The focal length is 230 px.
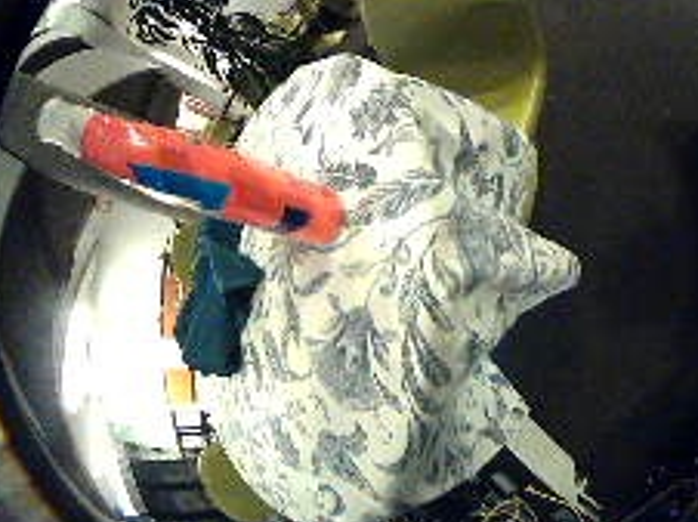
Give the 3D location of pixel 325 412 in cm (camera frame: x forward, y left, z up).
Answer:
(20.0, 2.7, -14.0)

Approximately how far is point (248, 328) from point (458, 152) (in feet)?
1.259

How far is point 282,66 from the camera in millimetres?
1273

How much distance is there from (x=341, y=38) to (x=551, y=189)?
314.9cm

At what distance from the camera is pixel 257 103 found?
75.41 inches

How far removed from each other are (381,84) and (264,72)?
167.8cm

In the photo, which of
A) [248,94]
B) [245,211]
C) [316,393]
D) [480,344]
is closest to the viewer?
[245,211]

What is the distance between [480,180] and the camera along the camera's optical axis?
28.7 centimetres

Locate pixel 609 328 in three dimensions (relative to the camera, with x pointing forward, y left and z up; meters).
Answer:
(0.445, -0.832, -0.270)

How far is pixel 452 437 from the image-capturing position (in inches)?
10.77

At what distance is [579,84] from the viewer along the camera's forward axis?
490 mm

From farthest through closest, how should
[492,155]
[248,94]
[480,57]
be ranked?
[248,94], [480,57], [492,155]

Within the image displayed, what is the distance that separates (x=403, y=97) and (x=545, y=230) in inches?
31.75

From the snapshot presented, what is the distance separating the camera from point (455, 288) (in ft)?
0.473

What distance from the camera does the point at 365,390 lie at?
169 mm

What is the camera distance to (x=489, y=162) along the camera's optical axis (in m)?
0.284

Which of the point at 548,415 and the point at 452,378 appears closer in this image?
the point at 452,378

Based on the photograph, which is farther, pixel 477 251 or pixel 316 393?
pixel 316 393

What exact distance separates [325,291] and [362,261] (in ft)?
0.171

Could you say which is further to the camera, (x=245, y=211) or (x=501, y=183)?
(x=501, y=183)

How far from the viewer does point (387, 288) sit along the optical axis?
16.3cm

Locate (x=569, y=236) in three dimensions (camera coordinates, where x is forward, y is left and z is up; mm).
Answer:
(576, -763, 67)

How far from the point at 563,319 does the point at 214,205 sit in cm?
94.4
